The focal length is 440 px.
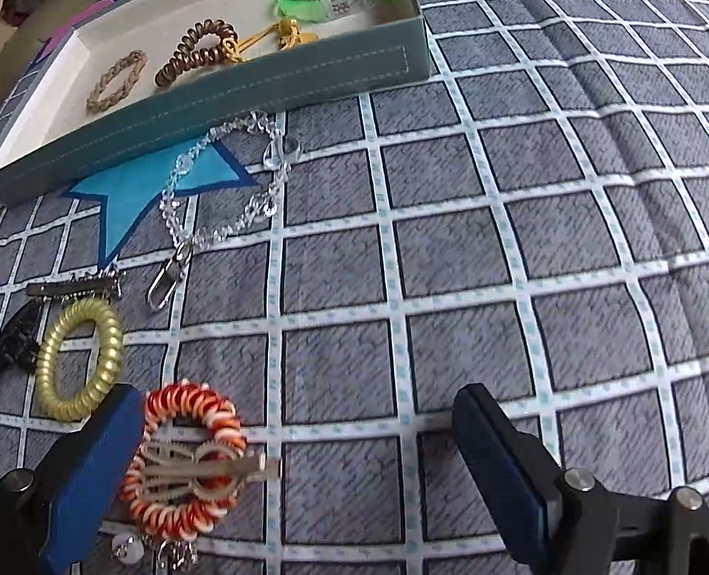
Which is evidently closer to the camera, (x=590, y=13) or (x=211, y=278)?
(x=211, y=278)

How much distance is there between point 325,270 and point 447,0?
0.659 ft

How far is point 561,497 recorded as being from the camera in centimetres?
7.0

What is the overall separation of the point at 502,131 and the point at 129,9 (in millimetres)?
347

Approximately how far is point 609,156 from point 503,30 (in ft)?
0.34

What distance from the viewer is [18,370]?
168mm

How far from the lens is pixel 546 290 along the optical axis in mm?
138

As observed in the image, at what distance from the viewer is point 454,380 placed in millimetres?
132

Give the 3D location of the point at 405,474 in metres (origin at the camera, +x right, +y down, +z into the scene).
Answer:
(0.016, 0.056, 0.122)

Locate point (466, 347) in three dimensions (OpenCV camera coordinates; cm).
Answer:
(3.6, 1.9, 13.6)

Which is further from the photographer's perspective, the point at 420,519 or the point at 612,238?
the point at 612,238

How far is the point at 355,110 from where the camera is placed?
7.65 inches

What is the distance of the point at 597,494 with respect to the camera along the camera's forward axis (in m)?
0.07

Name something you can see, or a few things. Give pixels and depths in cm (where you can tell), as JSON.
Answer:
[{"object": "clear bead chain", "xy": [230, 185]}, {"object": "orange coil band", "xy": [187, 401]}, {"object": "tray", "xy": [238, 101], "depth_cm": 19.4}]

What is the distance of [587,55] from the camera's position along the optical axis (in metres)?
0.18

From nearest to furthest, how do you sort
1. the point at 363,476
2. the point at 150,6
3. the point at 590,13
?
the point at 363,476, the point at 590,13, the point at 150,6

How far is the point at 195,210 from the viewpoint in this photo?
0.19 metres

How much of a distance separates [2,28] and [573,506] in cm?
133.6
